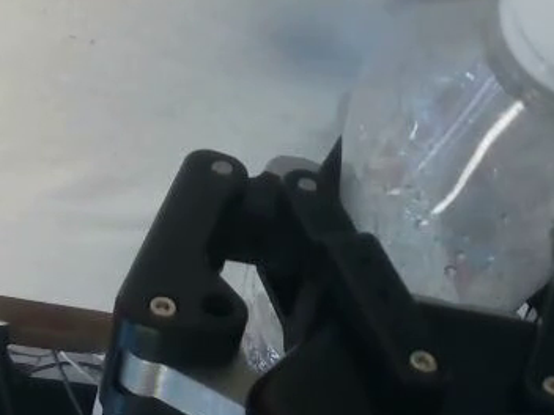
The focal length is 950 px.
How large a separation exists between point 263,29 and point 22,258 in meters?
0.32

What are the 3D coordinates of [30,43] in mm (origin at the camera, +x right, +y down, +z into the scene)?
(-66, -44, 264)

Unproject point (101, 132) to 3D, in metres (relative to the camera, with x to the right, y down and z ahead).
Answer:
(-0.059, -0.025, 0.325)

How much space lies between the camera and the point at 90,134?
0.33m

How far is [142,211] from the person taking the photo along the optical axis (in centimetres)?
41.5

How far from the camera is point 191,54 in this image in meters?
0.26

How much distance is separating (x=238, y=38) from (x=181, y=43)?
16mm

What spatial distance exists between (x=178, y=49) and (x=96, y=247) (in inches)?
9.65

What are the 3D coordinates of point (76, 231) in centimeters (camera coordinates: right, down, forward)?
(-9.5, 1.2, 45.8)

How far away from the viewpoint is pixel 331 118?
11.73 inches

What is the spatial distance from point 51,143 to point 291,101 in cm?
9.9

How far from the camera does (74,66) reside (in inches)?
10.86

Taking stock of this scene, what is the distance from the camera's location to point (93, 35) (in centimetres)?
25.7

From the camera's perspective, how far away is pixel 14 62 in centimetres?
27.7

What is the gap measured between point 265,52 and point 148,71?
38 millimetres

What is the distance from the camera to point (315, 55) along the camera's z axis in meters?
0.26

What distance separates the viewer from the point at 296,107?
0.29 meters
